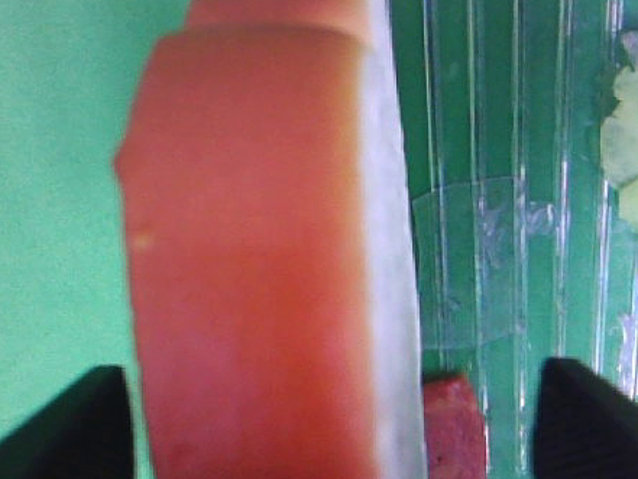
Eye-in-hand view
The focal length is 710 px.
* **the point at 193,119 depth (centimetres):** 5.5
* **less depth (the point at 512,453 vs the point at 441,132):** point at 441,132
* **the point at 482,348 distance to camera (centimetres):** 21.0
